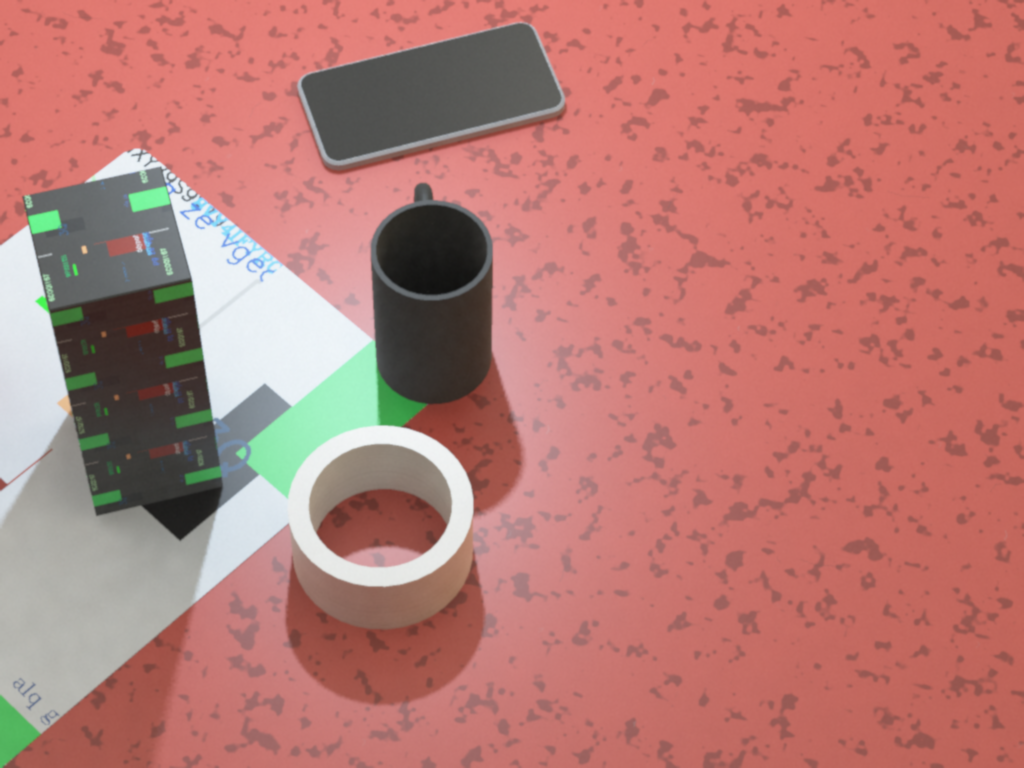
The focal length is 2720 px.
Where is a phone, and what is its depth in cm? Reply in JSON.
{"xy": [430, 95], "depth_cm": 163.8}
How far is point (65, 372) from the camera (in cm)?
136.5
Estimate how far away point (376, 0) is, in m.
1.688
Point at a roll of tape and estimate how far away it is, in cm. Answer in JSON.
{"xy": [374, 470], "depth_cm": 148.1}
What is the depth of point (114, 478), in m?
1.459
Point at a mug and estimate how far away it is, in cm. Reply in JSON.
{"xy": [432, 328], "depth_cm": 146.4}
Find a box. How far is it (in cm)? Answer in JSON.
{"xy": [127, 337], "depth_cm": 135.5}
